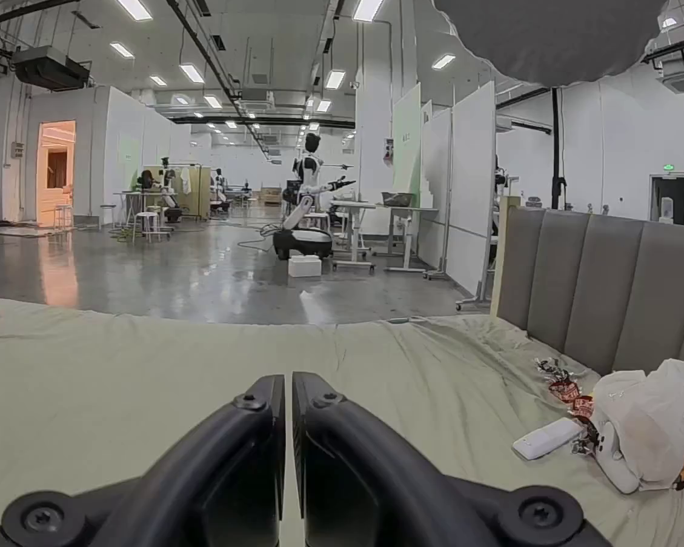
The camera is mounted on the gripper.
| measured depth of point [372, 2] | 3.45 meters |
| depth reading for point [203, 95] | 6.40 meters |
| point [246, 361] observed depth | 0.72 meters |
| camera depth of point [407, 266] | 3.74 meters |
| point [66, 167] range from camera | 5.25 meters |
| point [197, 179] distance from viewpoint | 6.26 meters |
